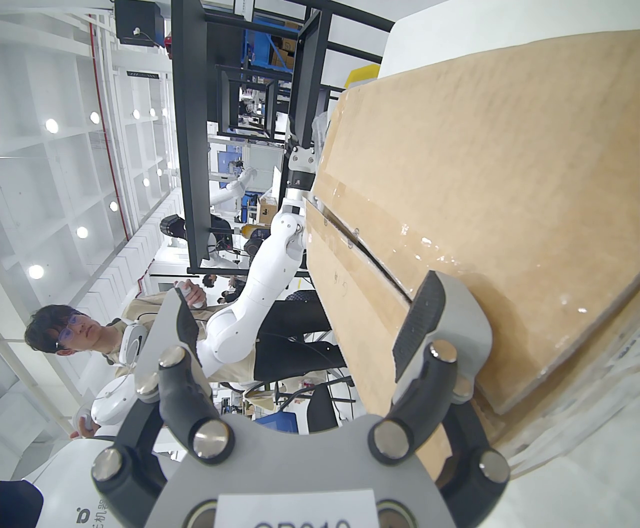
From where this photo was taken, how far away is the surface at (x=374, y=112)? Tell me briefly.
That's 185 millimetres.
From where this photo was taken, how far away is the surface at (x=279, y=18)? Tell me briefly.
That's 2925 millimetres.
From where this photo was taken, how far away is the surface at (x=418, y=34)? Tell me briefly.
That's 375 millimetres.
